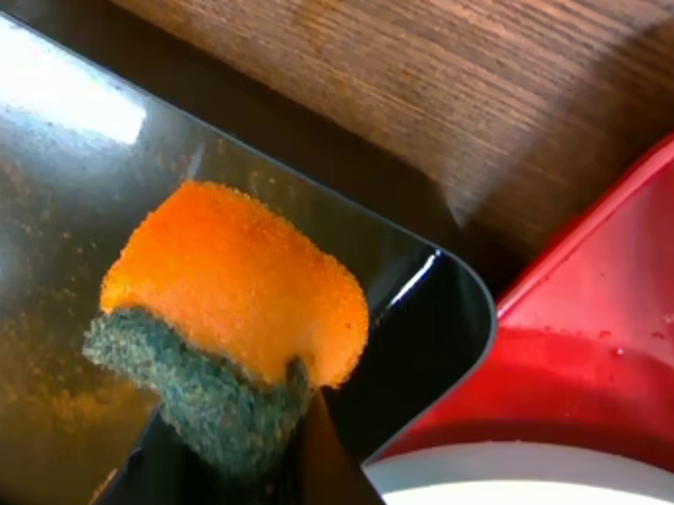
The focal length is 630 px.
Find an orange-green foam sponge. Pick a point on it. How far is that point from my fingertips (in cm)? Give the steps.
Where the fingertips would meet: pixel (239, 389), depth ≈ 9.5 cm
Orange-green foam sponge: pixel (219, 269), depth ≈ 7.9 cm
Ahead = object depth - fingertip depth = 7.9 - 9.5 = -1.6 cm
Right of the fingertips ≈ -0.2 cm
Down from the fingertips ≈ -2.1 cm
Straight-line distance = √(ahead² + right² + down²) = √((-1.6)² + (-0.2)² + (-2.1)²) = 2.6 cm
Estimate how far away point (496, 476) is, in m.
0.182
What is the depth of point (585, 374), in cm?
18.6
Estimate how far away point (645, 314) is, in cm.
17.1
